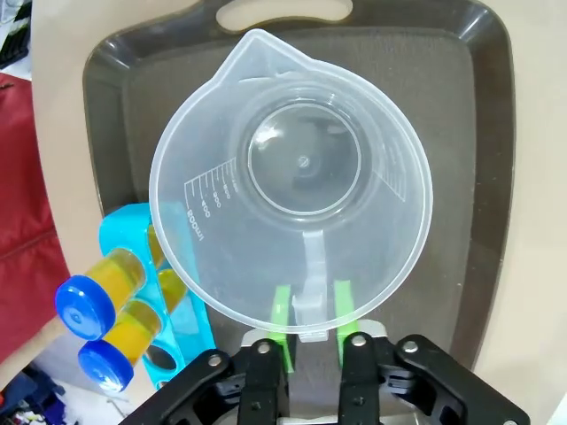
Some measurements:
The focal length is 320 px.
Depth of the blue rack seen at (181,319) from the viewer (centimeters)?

21.4 centimeters

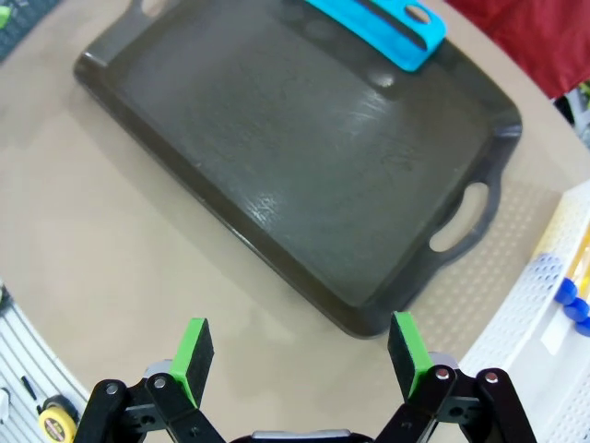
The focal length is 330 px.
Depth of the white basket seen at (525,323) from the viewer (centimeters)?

22.4 centimeters

